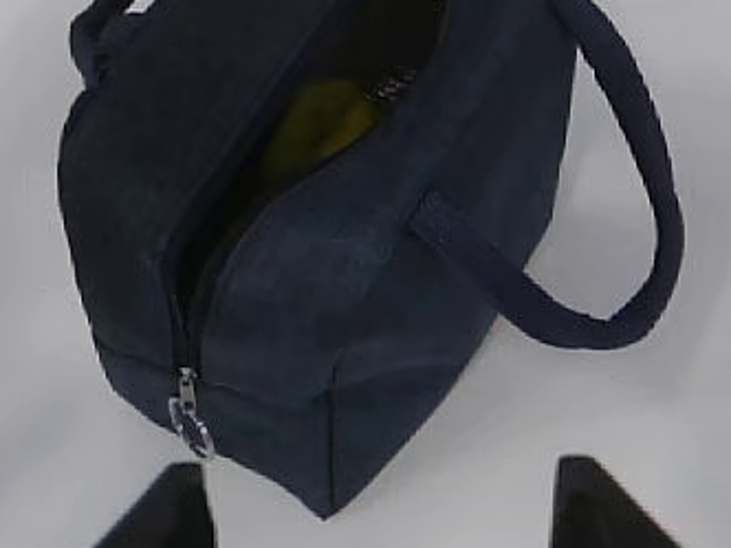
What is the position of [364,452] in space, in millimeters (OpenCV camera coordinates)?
(0, 74, 447)

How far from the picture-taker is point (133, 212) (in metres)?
0.359

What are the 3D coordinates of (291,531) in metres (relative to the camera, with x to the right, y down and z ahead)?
(-0.032, 0.113, 0.471)

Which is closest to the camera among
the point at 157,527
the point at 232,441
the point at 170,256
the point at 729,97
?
the point at 157,527

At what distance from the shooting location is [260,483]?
48.3 cm

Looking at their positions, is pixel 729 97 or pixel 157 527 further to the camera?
pixel 729 97

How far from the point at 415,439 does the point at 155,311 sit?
0.527 ft

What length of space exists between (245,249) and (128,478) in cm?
18.1

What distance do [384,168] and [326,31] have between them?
0.238ft

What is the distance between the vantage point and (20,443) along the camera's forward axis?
49.8 cm

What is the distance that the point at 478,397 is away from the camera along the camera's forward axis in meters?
0.502

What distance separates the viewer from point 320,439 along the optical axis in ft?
1.381

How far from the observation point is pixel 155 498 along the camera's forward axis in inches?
4.18

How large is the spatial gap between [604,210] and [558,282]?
5.1 centimetres

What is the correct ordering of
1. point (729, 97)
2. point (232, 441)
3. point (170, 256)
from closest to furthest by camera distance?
point (170, 256)
point (232, 441)
point (729, 97)

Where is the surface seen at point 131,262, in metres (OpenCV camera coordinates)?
(-0.079, -0.004, 0.368)

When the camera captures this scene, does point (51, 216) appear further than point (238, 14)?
Yes

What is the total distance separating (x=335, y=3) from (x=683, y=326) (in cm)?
23.7

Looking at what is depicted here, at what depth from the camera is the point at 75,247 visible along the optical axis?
383 millimetres

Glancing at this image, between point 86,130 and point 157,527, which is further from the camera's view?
point 86,130

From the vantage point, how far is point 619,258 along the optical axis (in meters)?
0.539

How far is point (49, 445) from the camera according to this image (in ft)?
1.629

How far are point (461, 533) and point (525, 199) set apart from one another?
148 millimetres
